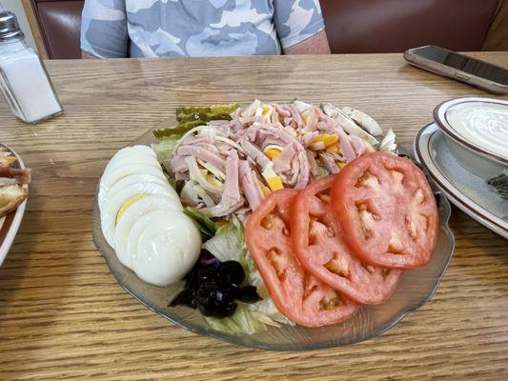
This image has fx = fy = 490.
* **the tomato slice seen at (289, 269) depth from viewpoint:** 32.6 cm
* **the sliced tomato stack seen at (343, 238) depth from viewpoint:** 34.3 cm
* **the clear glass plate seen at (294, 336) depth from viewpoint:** 30.7 cm
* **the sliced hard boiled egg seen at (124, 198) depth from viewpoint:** 37.1 cm
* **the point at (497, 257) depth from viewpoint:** 40.3 cm
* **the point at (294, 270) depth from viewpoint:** 32.6 cm
